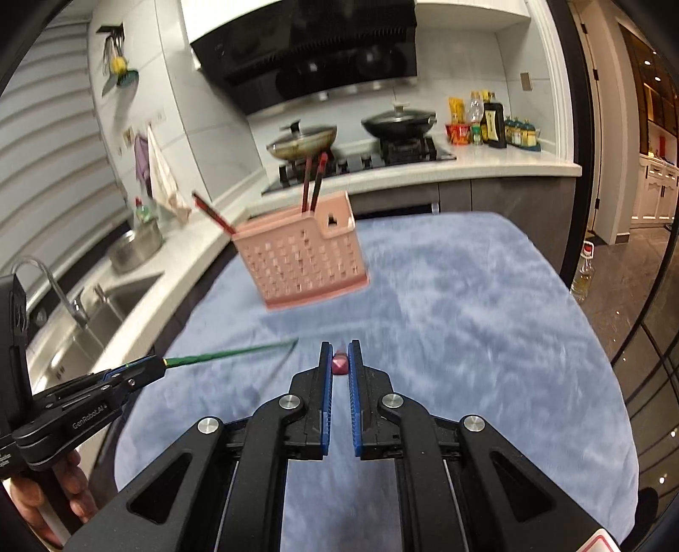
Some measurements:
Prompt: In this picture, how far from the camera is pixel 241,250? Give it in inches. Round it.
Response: Estimated at 15 inches.

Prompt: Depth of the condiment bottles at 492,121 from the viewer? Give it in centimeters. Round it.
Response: It's about 84 centimeters away.

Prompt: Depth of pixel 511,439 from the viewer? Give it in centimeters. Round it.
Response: It's roughly 18 centimeters from the lens.

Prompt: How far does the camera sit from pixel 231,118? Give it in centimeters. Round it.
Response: Around 103 centimeters.

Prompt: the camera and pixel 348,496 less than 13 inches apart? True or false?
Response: True

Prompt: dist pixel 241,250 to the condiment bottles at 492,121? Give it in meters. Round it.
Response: I'd say 1.15 meters.

